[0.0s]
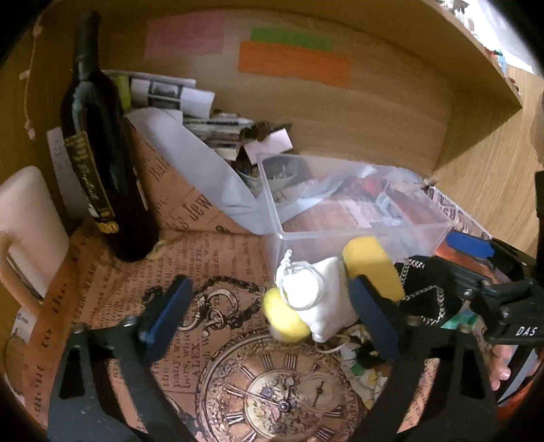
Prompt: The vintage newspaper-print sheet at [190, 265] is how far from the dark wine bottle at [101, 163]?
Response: about 14.4 centimetres

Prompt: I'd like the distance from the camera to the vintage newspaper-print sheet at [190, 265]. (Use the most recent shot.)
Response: about 21.3 centimetres

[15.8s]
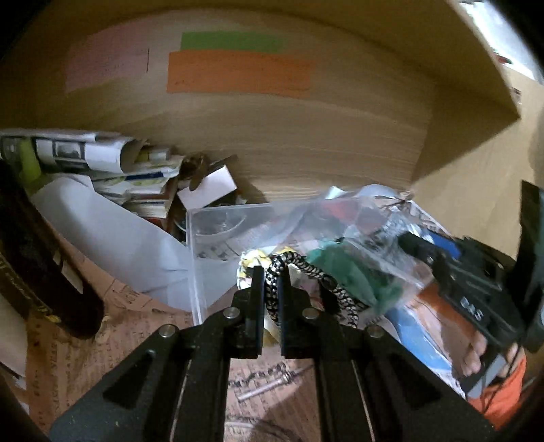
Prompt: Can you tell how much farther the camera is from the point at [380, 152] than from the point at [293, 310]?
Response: about 27.9 centimetres

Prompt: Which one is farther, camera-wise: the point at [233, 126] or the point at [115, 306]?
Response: the point at [233, 126]

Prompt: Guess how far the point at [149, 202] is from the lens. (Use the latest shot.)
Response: about 20.0 centimetres

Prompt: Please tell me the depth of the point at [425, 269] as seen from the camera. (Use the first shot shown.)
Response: about 18.2 centimetres

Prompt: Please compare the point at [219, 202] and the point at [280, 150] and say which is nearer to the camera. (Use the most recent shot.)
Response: the point at [219, 202]

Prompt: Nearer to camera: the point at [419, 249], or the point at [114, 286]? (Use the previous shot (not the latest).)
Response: the point at [114, 286]

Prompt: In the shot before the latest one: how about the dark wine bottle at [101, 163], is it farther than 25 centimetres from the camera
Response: no

